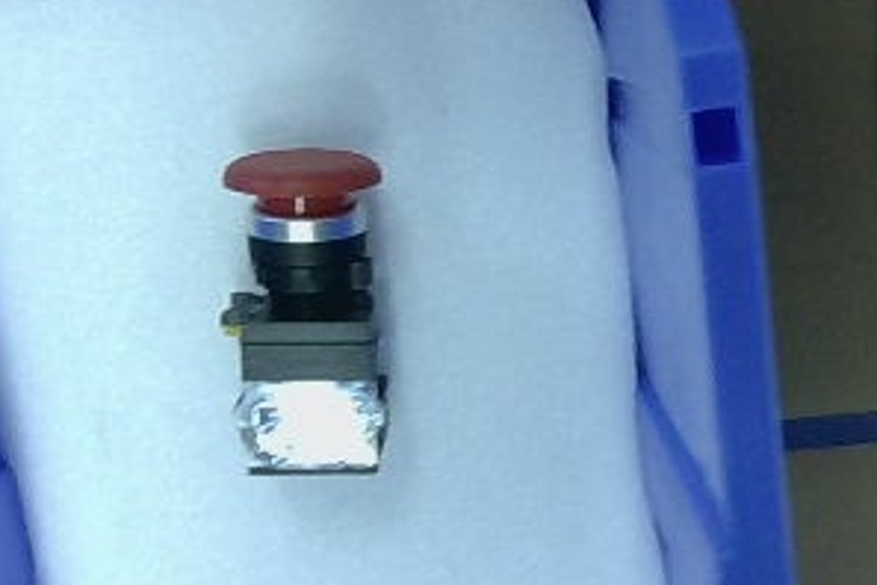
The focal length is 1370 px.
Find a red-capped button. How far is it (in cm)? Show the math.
Position in the image: (290, 178)
Edge pixels: (225, 183), (376, 183)
Apparent size = 376 - 225 = 151 px
Physical size ≈ 3.6 cm
Distance from the camera = focal length * physical size / apparent size = 1370 * 3.6 / 151 = 32.7 cm
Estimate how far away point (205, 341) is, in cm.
35.9
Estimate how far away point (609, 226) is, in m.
0.354
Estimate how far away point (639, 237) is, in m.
0.332
